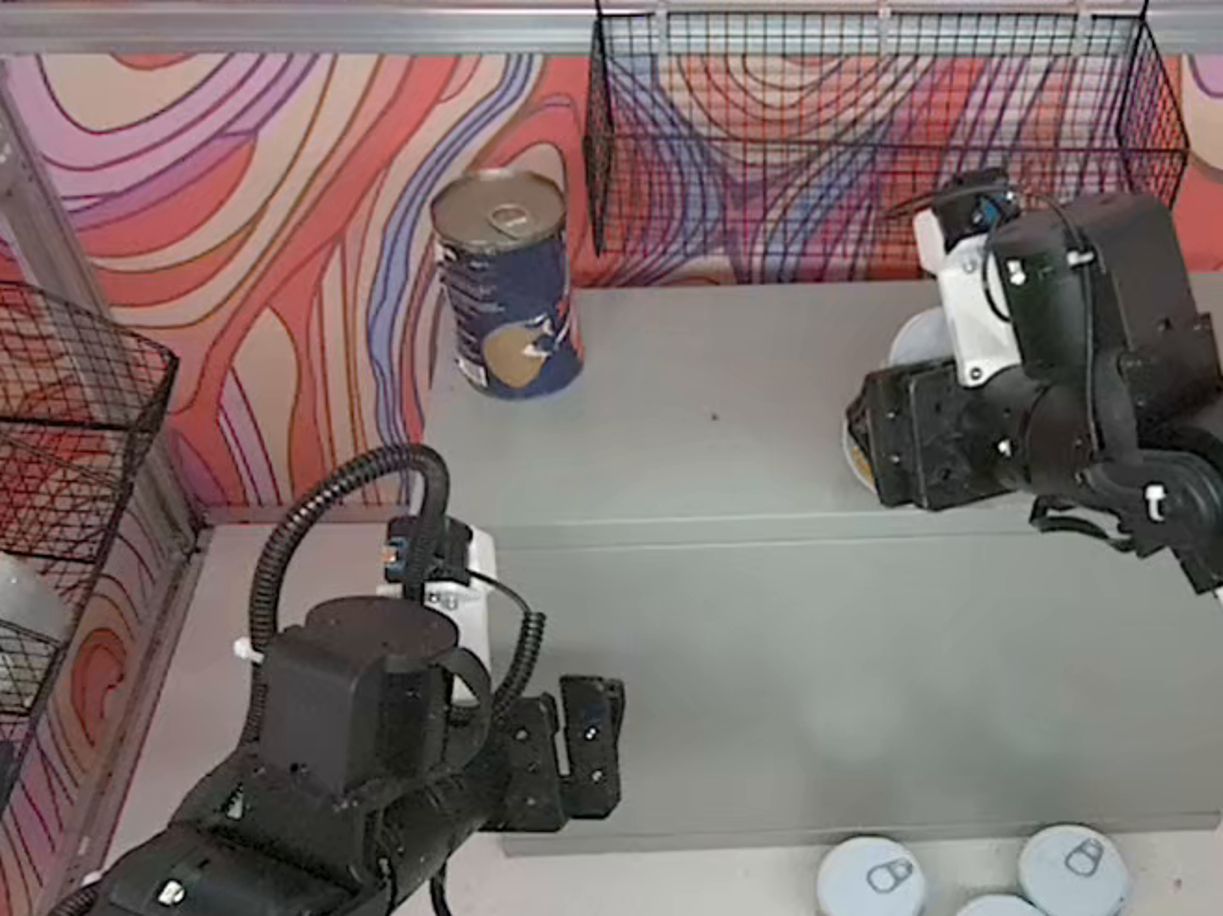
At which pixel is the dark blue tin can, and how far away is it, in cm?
(501, 233), 73.4 cm
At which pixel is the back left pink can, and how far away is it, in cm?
(872, 890), 92.9 cm
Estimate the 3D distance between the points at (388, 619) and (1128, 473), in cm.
28.4
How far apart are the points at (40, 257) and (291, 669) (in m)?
0.740
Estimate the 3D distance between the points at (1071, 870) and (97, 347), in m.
0.725
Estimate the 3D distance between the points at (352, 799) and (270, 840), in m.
0.042
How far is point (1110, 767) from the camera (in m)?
1.060
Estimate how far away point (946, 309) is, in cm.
63.2
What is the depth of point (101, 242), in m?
1.050
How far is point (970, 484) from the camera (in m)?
0.647
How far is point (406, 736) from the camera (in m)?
0.509
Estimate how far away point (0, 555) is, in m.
0.750
